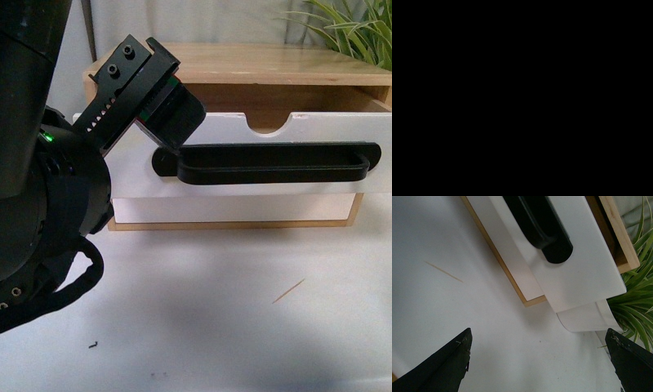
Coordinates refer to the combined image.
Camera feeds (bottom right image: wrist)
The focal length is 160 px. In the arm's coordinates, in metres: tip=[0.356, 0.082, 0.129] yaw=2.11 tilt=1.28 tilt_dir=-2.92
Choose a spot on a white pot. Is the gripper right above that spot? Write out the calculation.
White pot: pixel (588, 316)
Spot straight below the gripper: (431, 366)
Gap right in the picture ≈ 0.266 m
Gap up in the picture ≈ 0.139 m
Picture right, in the arm's axes = (cos(yaw), sin(yaw)) = (cos(2.11), sin(2.11)) = (-0.513, 0.858)
Picture up, in the arm's axes = (-sin(yaw), cos(yaw)) = (-0.858, -0.513)
Move = gap right × picture right + gap up × picture up = 0.266 × (-0.513, 0.858) + 0.139 × (-0.858, -0.513) = (-0.256, 0.157) m
Target = tip + move = (0.356, 0.082) + (-0.256, 0.157) = (0.100, 0.239) m
Distance to move = √((-0.256)² + 0.157²) = 0.300 m
Lined up (within 0.02 m)? 0.300 ≥ 0.02, so no
